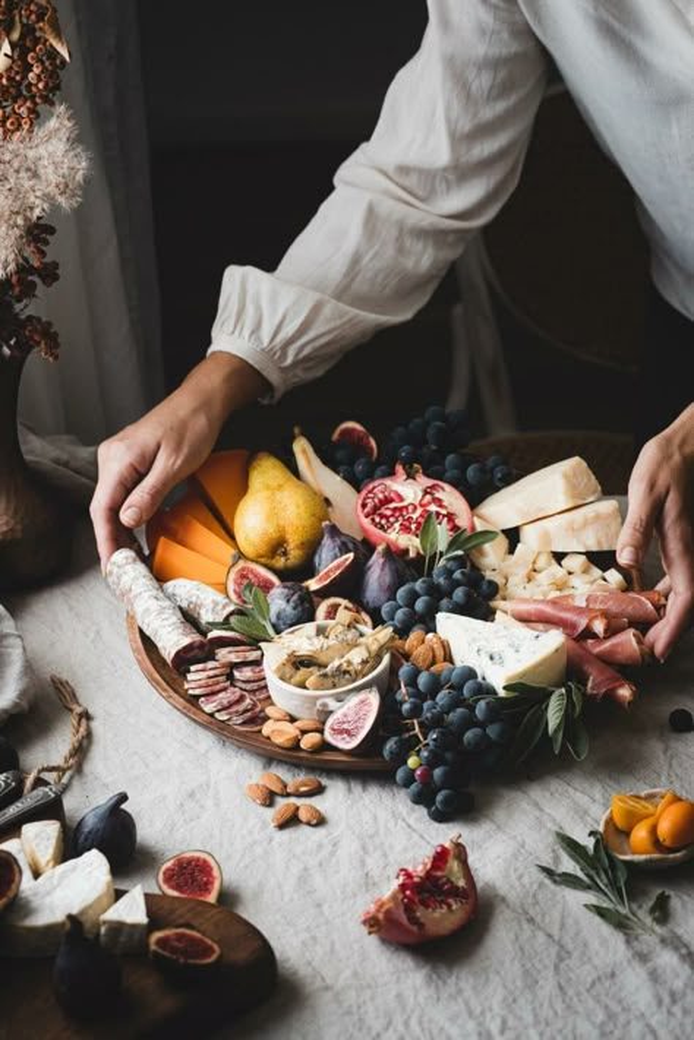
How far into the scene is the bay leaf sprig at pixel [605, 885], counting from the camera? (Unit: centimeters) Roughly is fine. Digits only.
120

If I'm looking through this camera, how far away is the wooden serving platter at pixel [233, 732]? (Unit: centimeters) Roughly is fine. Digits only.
133

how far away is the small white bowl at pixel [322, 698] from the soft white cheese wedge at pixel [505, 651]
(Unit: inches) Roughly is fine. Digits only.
5

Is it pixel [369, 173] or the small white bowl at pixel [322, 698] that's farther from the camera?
pixel [369, 173]

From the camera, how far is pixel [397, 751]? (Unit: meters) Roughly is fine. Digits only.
1.28

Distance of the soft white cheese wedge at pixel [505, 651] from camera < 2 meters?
Yes

